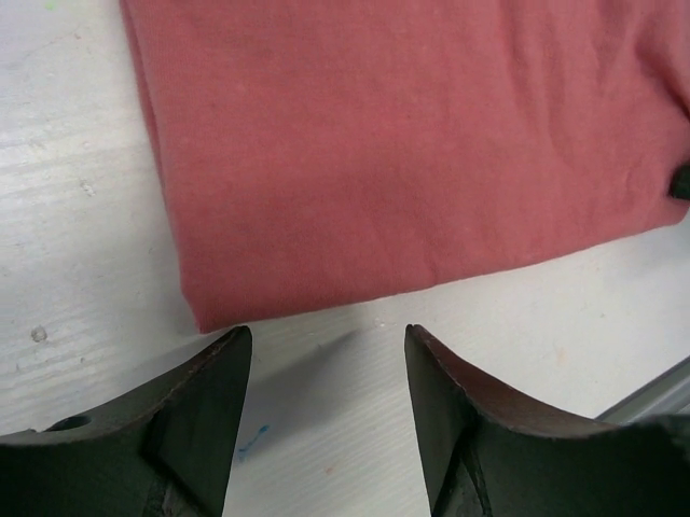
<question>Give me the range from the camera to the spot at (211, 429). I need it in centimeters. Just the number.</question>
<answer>10.2</answer>
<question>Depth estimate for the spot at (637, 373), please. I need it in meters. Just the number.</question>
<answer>0.246</answer>
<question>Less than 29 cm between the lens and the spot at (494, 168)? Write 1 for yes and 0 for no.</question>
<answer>1</answer>
